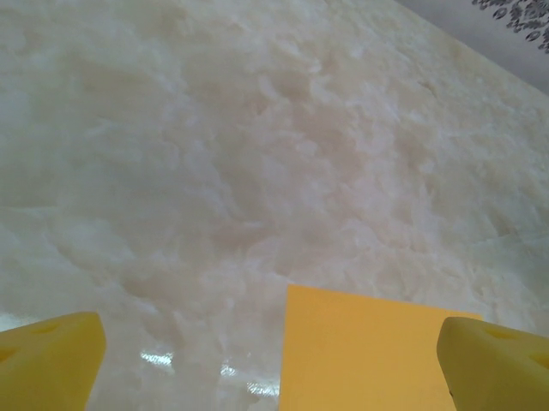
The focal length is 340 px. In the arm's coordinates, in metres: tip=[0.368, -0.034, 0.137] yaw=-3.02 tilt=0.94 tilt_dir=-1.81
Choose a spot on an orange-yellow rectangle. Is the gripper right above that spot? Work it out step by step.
Orange-yellow rectangle: at (361, 353)
Going straight down, the gripper lands at: (178, 339)
Offset right in the image ≈ 0.129 m
Offset up in the image ≈ -0.007 m
Image right, in the arm's axes = (cos(yaw), sin(yaw)) = (cos(-3.02), sin(-3.02)) = (-0.993, -0.121)
Image up, in the arm's axes = (-sin(yaw), cos(yaw)) = (0.121, -0.993)
Move = offset right · image right + offset up · image up = 0.129 · (-0.993, -0.121) + (-0.007) · (0.121, -0.993) = (-0.129, -0.009) m
Goal = tip + move = (0.368, -0.034) + (-0.129, -0.009) = (0.239, -0.043) m
Length of the move = √((-0.129)² + (-0.009)²) = 0.129 m
Lined up (within 0.02 m)? 0.129 ≥ 0.02, so no
